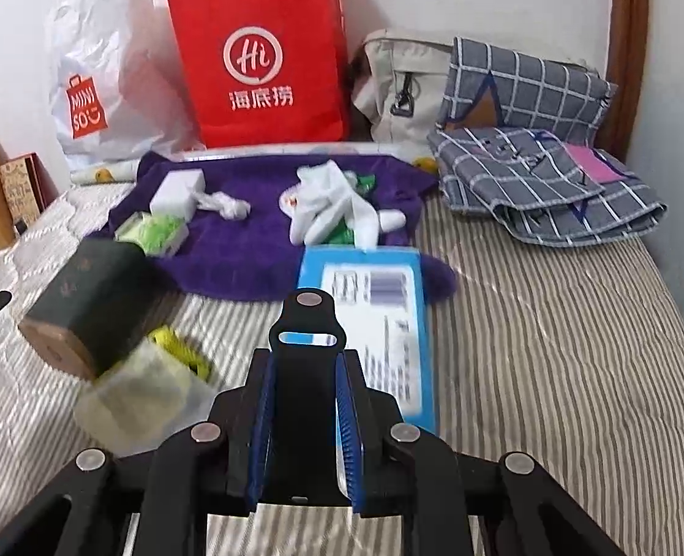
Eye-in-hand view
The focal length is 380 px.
At which pixel can you see a folded checked cloth, and how far away, in centimetres? (x=544, y=185), 36.3 cm
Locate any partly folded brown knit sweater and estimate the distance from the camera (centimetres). no partly folded brown knit sweater visible
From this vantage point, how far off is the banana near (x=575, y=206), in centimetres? not in view
Can you see a green packet? yes
How far is the spot at pixel (x=285, y=84) from me, looking through this camera, in centimetres? 46.7
Find a white box and give the pixel. (x=179, y=190)
